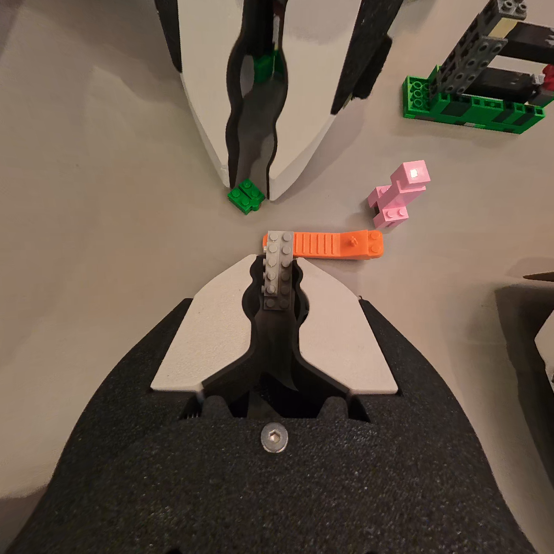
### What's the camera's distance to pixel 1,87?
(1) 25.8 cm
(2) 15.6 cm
2

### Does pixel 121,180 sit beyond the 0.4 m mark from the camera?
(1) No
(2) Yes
1

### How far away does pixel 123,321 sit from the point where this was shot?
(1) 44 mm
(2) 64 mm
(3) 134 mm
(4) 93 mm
3

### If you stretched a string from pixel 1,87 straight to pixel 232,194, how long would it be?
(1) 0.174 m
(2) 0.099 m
1

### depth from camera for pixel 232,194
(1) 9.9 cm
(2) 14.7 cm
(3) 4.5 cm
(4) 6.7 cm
2

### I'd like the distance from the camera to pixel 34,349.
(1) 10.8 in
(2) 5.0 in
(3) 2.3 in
2

